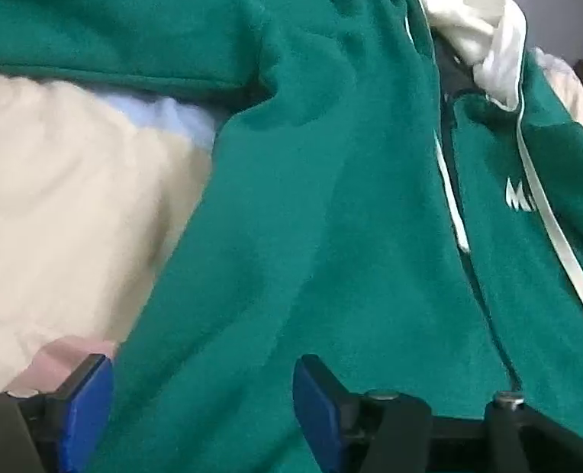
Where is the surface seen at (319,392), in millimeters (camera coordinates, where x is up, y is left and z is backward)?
(-34, -7, -123)

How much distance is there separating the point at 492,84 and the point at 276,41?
0.312 metres

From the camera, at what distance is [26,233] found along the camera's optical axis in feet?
0.800

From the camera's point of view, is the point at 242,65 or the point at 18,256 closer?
the point at 18,256

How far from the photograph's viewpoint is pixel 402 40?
489 millimetres

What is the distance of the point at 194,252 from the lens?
22.4cm

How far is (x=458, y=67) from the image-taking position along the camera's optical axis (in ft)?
1.819

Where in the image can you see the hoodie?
(359, 214)

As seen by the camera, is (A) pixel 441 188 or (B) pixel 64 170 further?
(A) pixel 441 188

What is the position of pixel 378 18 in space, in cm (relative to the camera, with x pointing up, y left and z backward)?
(20.2, -8.6, -50.2)

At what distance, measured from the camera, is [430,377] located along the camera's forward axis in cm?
30.1

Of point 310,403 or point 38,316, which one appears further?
point 38,316

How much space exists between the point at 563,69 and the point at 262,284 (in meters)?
0.635

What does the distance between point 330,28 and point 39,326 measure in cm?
33.9

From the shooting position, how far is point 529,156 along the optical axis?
0.497 meters

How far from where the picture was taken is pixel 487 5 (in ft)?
1.865

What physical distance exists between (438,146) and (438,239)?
4.54 inches

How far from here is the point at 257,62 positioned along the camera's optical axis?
322 millimetres
